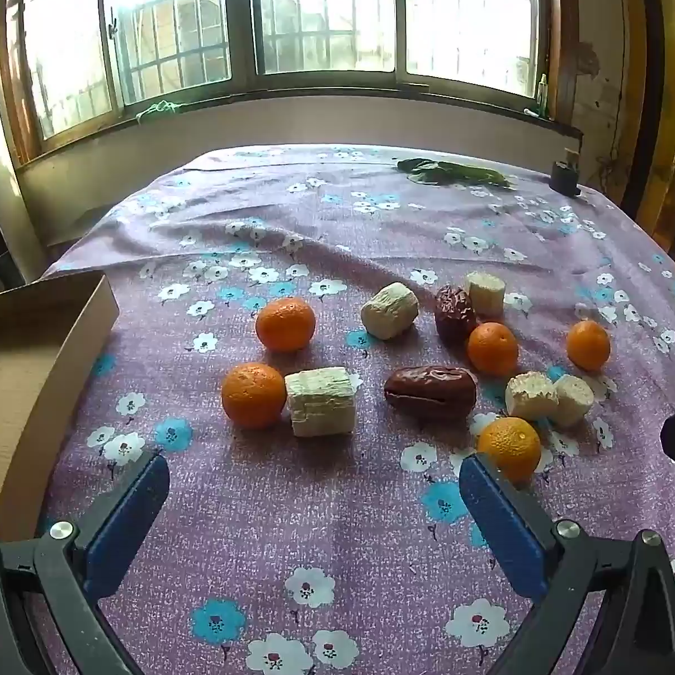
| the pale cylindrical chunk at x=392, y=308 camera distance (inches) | 8.2 |
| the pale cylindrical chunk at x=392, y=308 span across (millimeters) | 40 |
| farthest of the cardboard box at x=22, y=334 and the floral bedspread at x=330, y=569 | cardboard box |
